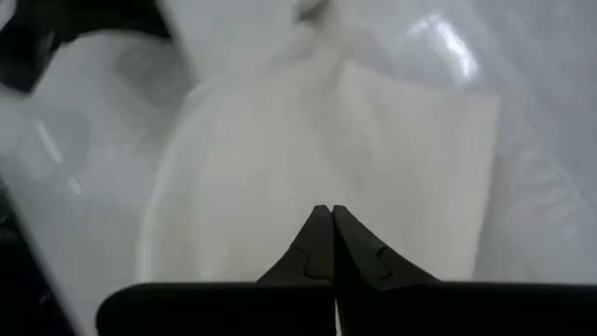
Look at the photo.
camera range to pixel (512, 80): 149 mm
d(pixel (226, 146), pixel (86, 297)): 217 mm
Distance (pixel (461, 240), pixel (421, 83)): 88 mm
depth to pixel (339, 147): 181 mm
